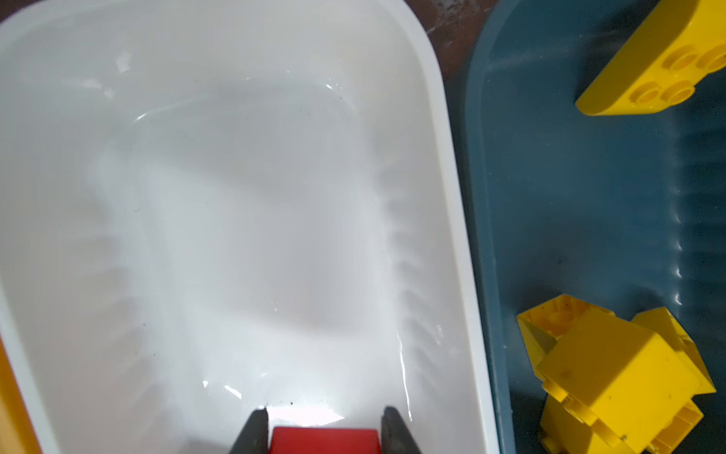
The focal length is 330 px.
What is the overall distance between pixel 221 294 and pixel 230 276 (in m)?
0.011

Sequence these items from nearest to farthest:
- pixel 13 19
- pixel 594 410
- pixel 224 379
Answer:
pixel 13 19 < pixel 594 410 < pixel 224 379

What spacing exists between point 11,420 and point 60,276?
0.048 meters

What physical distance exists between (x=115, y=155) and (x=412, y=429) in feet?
0.685

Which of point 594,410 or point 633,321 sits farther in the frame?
point 633,321

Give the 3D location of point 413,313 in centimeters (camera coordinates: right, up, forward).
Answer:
(2.5, -4.2, 17.1)

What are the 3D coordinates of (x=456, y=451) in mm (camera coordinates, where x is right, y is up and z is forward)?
(43, -100, 156)

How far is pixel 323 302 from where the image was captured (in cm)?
17.8

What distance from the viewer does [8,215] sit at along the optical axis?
9.9cm

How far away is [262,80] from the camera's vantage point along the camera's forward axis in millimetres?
159

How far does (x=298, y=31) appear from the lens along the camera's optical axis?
132mm

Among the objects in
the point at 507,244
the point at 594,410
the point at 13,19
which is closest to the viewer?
the point at 13,19

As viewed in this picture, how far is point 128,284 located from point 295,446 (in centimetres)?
12.1

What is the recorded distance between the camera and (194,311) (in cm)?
16.5

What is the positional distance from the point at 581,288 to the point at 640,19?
0.129 m

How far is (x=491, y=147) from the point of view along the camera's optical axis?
18.8 centimetres

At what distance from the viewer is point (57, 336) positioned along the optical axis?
108mm

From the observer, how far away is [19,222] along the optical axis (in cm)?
10.3

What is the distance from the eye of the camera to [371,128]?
16.4cm

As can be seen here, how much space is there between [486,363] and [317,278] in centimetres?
8.9

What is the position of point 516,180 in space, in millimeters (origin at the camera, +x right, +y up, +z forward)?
(83, 23, 193)

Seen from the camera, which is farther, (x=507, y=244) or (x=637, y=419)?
(x=507, y=244)

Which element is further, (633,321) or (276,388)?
(633,321)
